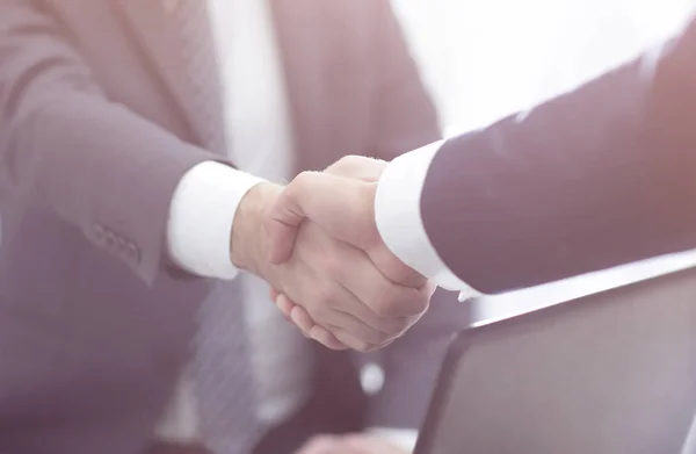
**If you measured straight from the white dress shirt cuff seen at (410,217) to pixel (495,86) with a ruler, what would you get? (in m)**
0.292 metres

**If you measured straight from pixel (414,36) to pixel (51,141) with a ruler, what would you get? (in m)**
0.320 metres

**which one is more distant pixel (399,94) or the white dress shirt cuff seen at (410,217)**
pixel (399,94)

**Compare pixel (495,86) with pixel (51,141): which one is closer to the camera?**
pixel (51,141)

**From this vantage point, how far off is pixel (414,36)? (in m)**
0.919 metres

